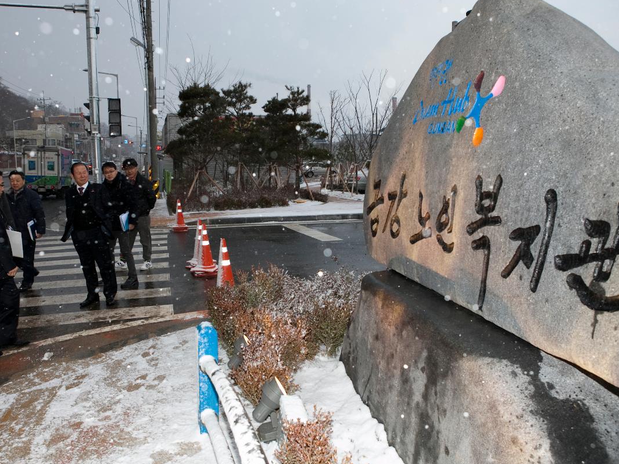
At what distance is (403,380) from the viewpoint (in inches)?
115

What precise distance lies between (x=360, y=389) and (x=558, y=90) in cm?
240

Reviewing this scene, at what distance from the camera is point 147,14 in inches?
768

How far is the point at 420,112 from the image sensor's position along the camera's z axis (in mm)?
3510

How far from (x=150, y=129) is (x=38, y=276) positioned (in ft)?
42.6

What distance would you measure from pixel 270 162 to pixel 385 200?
2069 cm

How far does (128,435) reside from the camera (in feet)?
10.9

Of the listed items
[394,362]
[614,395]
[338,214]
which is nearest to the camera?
[614,395]

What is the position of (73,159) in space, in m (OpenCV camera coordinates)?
(-15.91, -4.86, 32.16)

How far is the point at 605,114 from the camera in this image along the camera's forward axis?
6.51ft

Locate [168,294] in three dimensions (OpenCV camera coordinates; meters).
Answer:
(-2.09, 0.93, 7.11)

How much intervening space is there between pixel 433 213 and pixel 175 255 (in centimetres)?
783

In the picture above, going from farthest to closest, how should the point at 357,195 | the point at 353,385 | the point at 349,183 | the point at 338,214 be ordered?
the point at 349,183 > the point at 357,195 > the point at 338,214 > the point at 353,385

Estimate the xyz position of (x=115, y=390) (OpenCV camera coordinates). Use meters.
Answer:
(-1.61, 1.32, 3.98)

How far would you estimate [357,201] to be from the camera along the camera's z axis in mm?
22835

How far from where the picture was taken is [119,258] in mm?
9273

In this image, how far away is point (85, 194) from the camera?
20.1 feet

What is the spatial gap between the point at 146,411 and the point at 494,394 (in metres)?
2.60

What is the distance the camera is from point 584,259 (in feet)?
6.47

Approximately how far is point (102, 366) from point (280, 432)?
230 cm

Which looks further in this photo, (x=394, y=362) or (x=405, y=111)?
(x=405, y=111)

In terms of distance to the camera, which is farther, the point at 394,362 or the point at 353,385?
the point at 353,385

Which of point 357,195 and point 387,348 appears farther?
point 357,195
